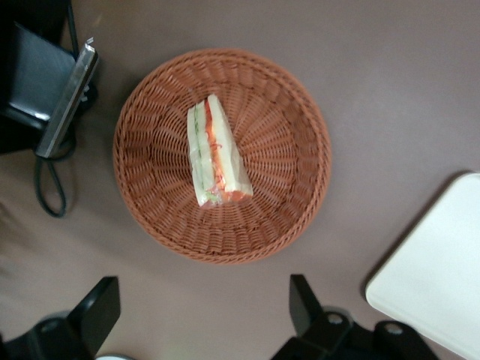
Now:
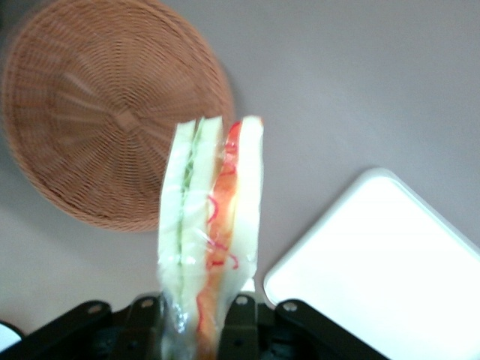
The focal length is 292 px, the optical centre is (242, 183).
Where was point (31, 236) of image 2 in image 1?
[140, 277]
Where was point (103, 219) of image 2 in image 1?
[213, 255]
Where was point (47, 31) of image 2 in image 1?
[151, 96]
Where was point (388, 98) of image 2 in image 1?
[474, 102]
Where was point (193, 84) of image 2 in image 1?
[282, 119]
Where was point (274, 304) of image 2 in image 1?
[375, 313]
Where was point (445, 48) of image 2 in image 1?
out of view
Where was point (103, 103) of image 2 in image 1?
hidden
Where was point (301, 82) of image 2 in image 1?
[385, 101]
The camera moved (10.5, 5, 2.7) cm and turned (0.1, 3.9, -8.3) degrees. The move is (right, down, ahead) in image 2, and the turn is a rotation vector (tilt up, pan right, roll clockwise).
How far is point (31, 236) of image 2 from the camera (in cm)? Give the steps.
In image 1: (140, 277)
Lens distortion: small
With the camera's turn undone = (140, 277) rotated by (-0.1, -3.9, 8.3) degrees = (104, 263)
Disparity in x = 104 - 31 = 73 px
Pixels from centre = 104 - 242 = -138 px
Depth = (focal length · move right - pixels from centre · move ahead) / disparity = (292 · 10.5 - (-138) · 2.7) / 73 = (3066 - (-372.6)) / 73 = 3438.6 / 73 = 47.1 cm
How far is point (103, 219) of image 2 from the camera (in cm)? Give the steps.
In image 1: (213, 255)
Lens distortion: small
With the camera's turn undone = (213, 255) rotated by (-0.1, -3.9, 8.3) degrees = (183, 250)
Disparity in x = 183 - 103 = 80 px
Pixels from centre = 183 - 242 = -59 px
Depth = (focal length · move right - pixels from centre · move ahead) / disparity = (292 · 10.5 - (-59) · 2.7) / 80 = (3066 - (-159.3)) / 80 = 3225.3 / 80 = 40.3 cm
